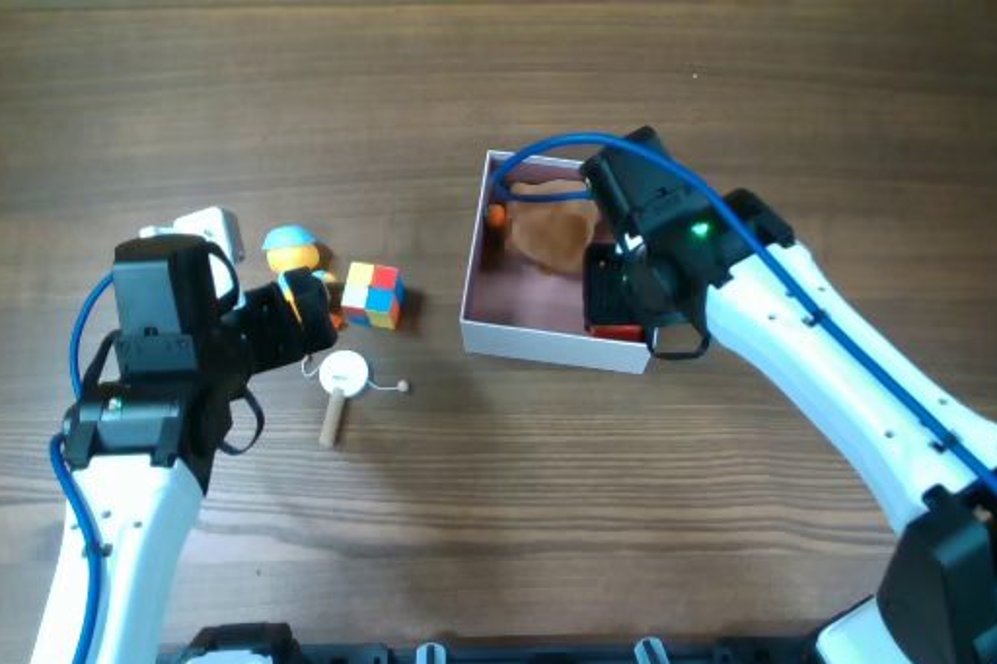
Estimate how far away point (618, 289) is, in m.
0.716
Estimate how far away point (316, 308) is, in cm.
70.4
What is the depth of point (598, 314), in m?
0.721
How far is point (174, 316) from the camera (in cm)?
56.0
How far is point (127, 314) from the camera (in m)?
0.559
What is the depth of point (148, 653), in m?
0.473
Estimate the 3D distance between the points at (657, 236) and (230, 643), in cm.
44.5
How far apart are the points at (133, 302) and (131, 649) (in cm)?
21.4
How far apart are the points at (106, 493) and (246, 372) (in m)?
0.180
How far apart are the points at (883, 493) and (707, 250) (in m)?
0.172
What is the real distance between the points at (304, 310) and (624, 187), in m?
0.271
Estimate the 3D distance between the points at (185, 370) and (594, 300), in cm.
31.8
